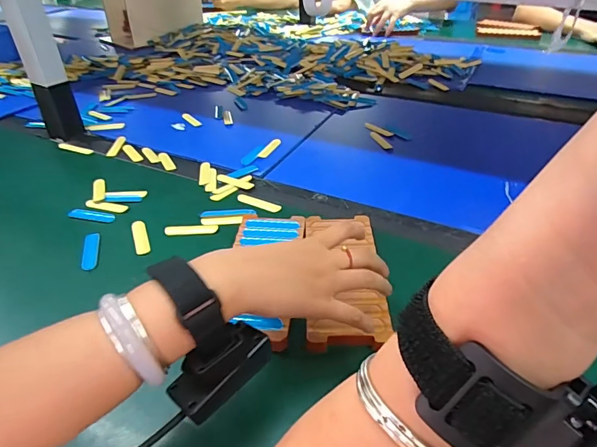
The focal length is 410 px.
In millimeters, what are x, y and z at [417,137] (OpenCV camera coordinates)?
(189, -137, 652)

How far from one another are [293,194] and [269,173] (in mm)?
64

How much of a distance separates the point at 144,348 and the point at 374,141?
50.8 cm

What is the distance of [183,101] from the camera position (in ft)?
2.635

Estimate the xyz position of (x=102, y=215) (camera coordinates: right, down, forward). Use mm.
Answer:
(-242, -10, 505)

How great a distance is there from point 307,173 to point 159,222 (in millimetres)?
212

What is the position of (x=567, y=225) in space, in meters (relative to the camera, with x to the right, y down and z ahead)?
(0.079, 0.000, 0.120)

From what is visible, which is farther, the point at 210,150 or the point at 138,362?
the point at 210,150

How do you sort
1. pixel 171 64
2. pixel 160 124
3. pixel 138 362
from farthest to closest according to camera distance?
pixel 171 64 > pixel 160 124 > pixel 138 362

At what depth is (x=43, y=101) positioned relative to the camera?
2.086 feet

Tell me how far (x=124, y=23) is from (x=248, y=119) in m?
0.710

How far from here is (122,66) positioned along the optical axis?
946 millimetres

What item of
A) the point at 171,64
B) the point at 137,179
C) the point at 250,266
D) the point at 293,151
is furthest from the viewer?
the point at 171,64

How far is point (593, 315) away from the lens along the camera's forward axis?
0.423 ft

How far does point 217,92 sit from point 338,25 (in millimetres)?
616

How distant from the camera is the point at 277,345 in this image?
1.119 ft

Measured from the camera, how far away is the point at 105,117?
74.0cm

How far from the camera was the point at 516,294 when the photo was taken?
12.9cm

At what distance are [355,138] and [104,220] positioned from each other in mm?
393

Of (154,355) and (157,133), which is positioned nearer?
(154,355)

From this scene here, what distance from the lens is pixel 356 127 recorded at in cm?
69.7

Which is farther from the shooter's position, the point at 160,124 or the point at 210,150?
the point at 160,124

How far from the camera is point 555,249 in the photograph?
0.122 m
